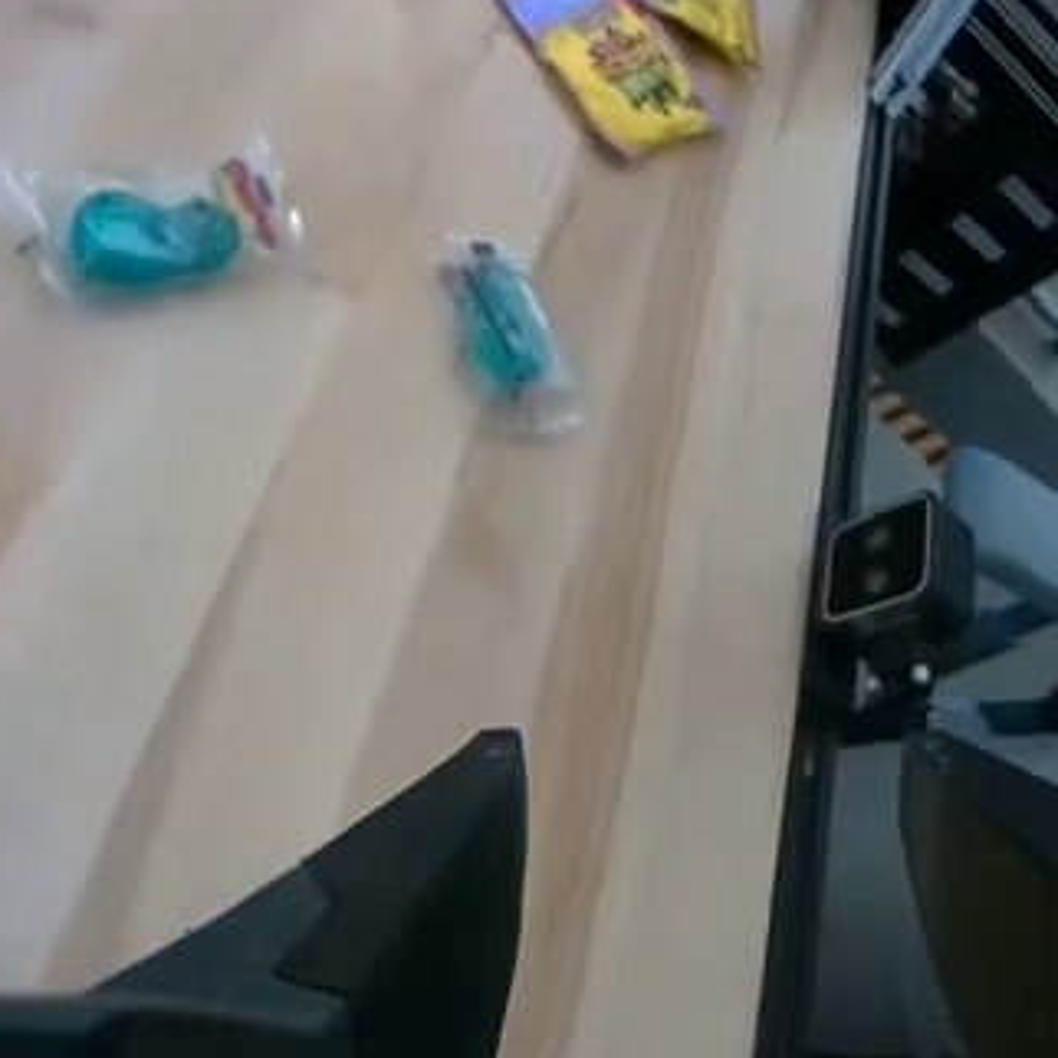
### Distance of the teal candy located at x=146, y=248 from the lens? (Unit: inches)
10.3

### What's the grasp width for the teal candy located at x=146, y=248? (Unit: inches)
0.9

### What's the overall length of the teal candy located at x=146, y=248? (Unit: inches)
1.6

